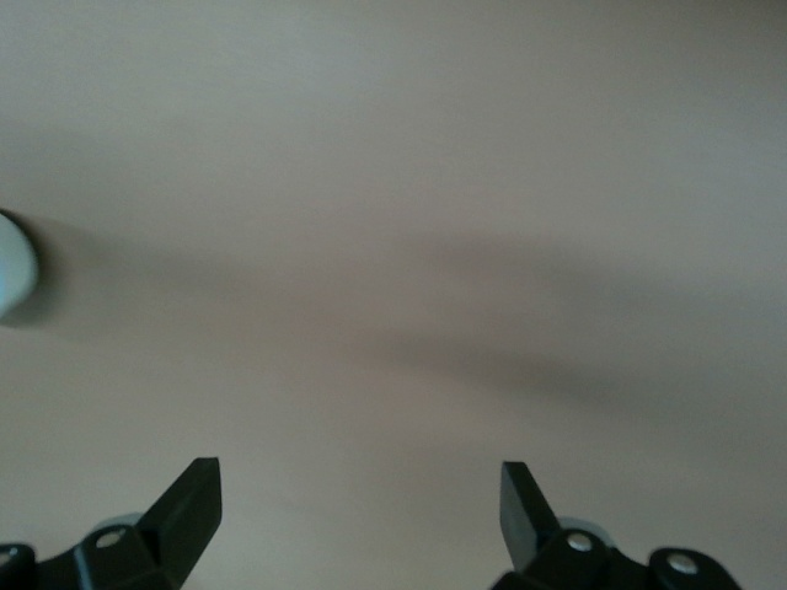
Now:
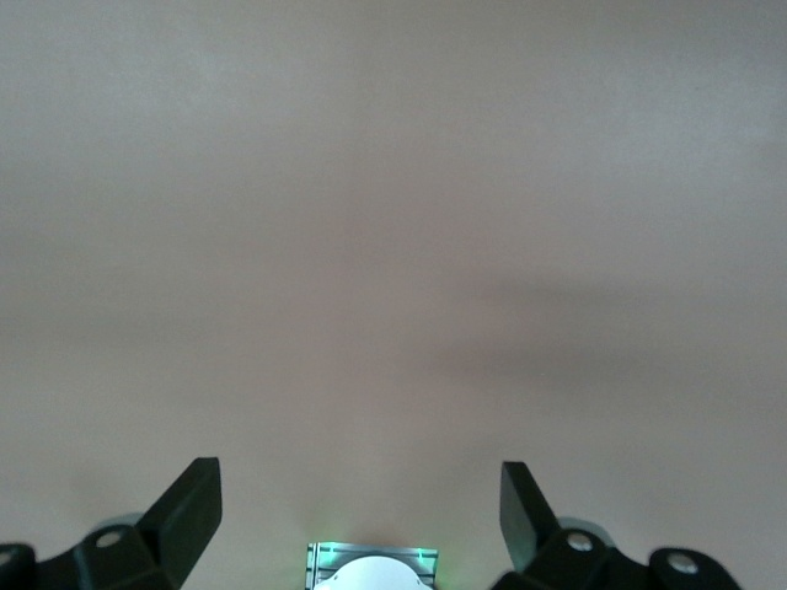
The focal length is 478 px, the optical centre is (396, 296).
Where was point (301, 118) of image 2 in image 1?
[552, 245]
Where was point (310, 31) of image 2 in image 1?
[592, 139]
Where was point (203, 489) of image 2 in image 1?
on the gripper
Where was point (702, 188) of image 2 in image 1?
out of view
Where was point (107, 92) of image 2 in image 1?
[312, 181]
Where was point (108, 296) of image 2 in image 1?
[261, 411]
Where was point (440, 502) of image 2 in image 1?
out of view
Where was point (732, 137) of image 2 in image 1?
out of view
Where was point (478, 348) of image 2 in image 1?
[700, 541]
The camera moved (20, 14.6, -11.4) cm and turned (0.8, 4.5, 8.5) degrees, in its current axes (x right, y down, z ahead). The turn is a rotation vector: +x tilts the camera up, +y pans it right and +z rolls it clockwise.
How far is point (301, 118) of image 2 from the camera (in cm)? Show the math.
Match in image 1: (552, 245)
Lens distortion: small
Corrected for the turn = (552, 245) rotated by (-0.8, -4.5, -8.5) degrees = (503, 234)
Parallax in x = 503 - 301 = 202 px
Pixels from centre = 503 - 396 = 107 px
Depth = (focal length × move right - pixels from centre × move ahead) / parallax = (478 × 20 - 107 × (-11.4)) / 202 = (9560 - (-1219.8)) / 202 = 10779.8 / 202 = 53.4 cm
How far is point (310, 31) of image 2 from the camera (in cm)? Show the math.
Match in image 1: (592, 139)
Lens distortion: small
Corrected for the turn = (592, 139) rotated by (-0.8, -4.5, -8.5) degrees = (525, 127)
Parallax in x = 525 - 310 = 215 px
Pixels from centre = 525 - 396 = 129 px
Depth = (focal length × move right - pixels from centre × move ahead) / parallax = (478 × 20 - 129 × (-11.4)) / 215 = (9560 - (-1470.6)) / 215 = 11030.6 / 215 = 51.3 cm
